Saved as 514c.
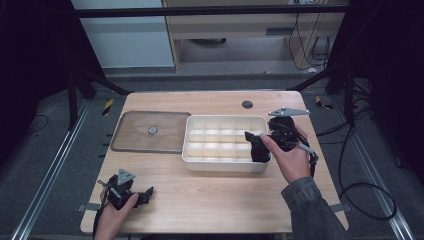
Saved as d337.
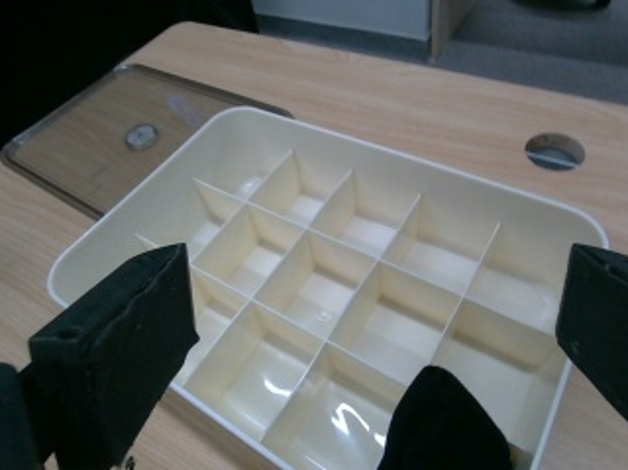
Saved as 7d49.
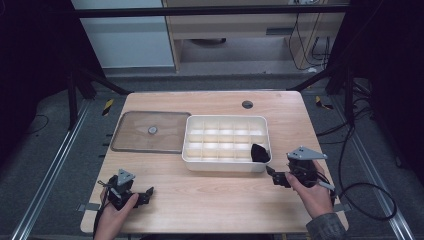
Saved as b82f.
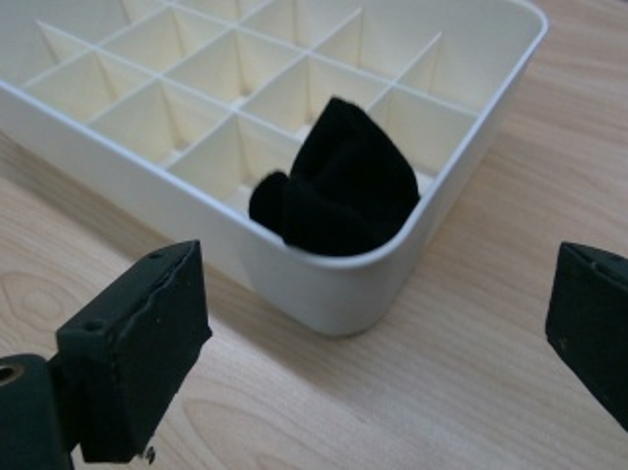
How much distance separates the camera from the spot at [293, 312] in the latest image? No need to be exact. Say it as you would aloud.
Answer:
nineteen centimetres
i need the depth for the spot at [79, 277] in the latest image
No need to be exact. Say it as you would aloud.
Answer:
twenty-three centimetres
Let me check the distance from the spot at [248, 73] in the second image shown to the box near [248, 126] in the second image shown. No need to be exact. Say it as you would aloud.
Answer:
twenty-one centimetres
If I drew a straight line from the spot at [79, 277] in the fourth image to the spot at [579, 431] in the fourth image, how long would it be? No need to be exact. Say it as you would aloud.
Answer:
twenty-four centimetres
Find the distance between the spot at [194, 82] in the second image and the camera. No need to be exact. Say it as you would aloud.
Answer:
fifty-three centimetres
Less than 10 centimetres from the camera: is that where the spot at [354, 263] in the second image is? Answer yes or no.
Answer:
no
